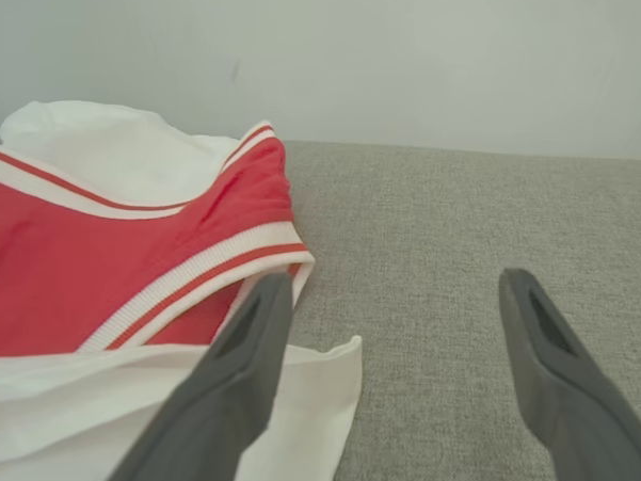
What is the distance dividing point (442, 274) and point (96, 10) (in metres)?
0.42

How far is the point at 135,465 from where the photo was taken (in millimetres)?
70

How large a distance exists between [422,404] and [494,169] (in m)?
0.20

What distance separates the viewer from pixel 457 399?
0.16m

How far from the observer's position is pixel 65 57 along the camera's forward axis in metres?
0.52

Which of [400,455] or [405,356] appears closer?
[400,455]

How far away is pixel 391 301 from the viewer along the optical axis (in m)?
0.20

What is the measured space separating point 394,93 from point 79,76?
28.6 centimetres

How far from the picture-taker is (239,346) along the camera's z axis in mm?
91

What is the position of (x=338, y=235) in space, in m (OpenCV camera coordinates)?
(0.009, -0.003, 0.244)

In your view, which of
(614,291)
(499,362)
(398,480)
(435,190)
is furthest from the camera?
(435,190)

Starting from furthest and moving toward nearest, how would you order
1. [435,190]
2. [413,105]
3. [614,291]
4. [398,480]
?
[413,105], [435,190], [614,291], [398,480]

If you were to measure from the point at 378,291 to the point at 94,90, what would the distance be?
1.393 ft

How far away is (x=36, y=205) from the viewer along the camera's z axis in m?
0.24

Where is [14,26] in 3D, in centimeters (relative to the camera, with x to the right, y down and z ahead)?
(-26.2, -18.5, 51.2)

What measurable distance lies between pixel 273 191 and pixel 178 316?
0.211 feet

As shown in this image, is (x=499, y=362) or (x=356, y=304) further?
(x=356, y=304)

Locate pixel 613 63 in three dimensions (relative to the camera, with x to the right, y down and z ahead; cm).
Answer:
(25.5, -15.7, 42.9)

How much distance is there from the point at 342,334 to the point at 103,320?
0.260ft

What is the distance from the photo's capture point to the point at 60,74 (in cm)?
52.8

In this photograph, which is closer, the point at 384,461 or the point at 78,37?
the point at 384,461

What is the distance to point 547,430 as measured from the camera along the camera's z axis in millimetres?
77

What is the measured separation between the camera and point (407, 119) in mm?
490
